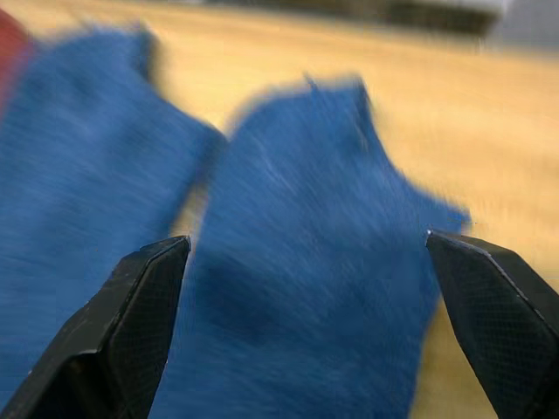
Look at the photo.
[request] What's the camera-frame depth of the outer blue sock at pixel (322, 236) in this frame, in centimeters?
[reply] 11.3 centimeters
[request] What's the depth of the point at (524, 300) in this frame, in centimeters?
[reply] 6.4 centimeters
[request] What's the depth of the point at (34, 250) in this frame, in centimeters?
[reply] 12.3 centimeters
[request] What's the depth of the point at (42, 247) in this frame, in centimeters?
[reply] 12.5 centimeters
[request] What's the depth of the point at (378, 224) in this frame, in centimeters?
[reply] 11.5 centimeters
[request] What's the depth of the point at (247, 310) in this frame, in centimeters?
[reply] 10.2 centimeters
